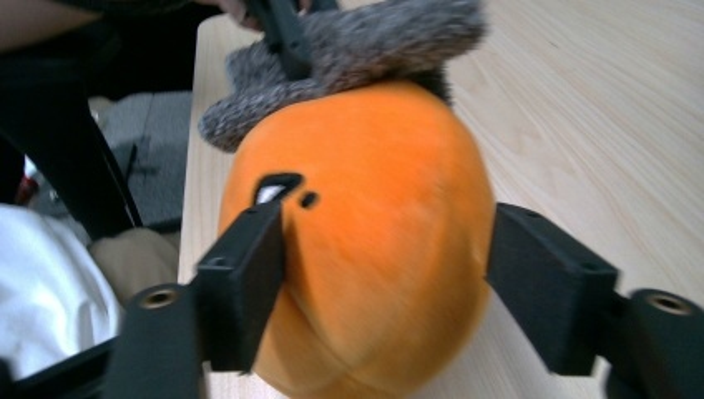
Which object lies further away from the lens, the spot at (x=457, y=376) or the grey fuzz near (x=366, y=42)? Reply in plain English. The spot at (x=457, y=376) is further away.
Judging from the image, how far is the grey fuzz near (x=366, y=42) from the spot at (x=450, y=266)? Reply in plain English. Around 8.8 cm.
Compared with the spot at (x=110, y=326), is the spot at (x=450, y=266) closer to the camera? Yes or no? yes
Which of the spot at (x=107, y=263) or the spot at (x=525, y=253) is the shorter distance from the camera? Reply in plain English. That would be the spot at (x=525, y=253).
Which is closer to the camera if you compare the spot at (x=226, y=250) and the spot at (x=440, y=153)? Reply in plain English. That's the spot at (x=226, y=250).
